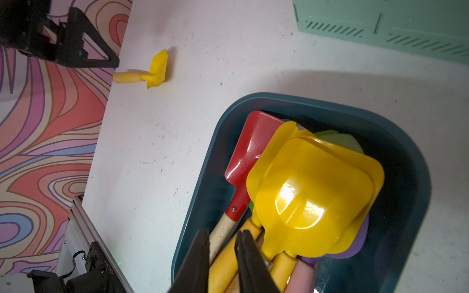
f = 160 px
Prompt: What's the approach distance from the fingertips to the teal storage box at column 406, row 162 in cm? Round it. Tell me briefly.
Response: About 3 centimeters.

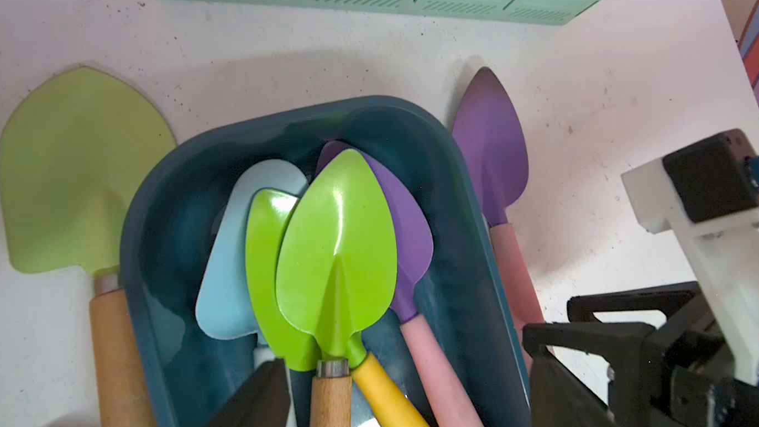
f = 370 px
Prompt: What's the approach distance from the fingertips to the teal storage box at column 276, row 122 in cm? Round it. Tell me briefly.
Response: About 11 centimeters.

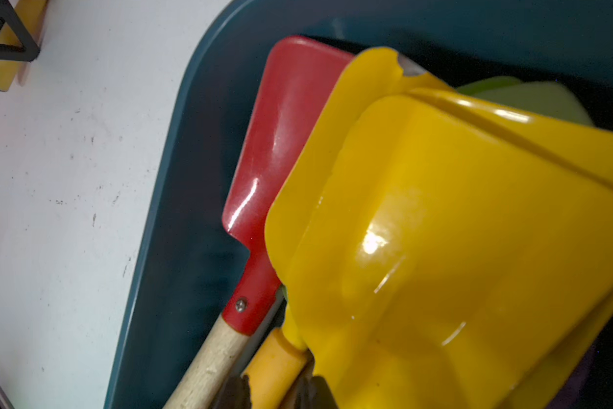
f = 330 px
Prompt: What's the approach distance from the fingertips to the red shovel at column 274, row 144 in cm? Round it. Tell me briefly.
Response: About 7 centimeters.

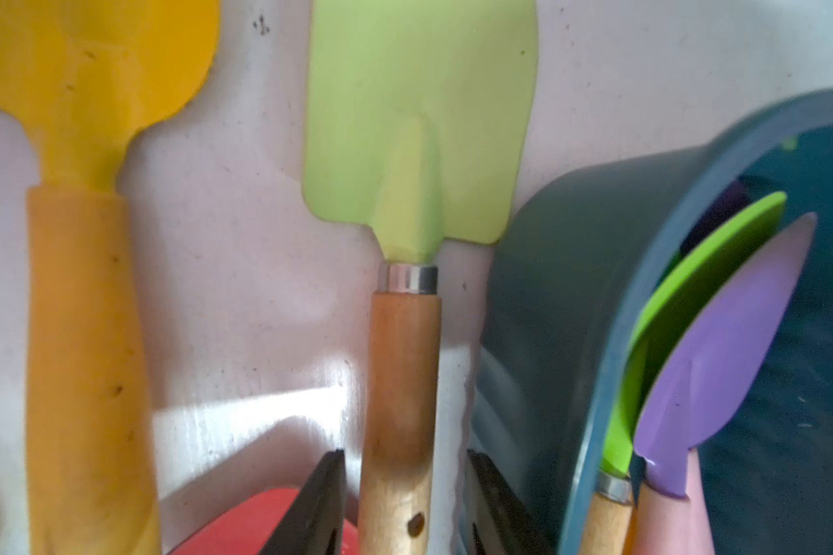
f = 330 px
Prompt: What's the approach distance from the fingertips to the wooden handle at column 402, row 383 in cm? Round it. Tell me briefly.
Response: About 1 centimeter.

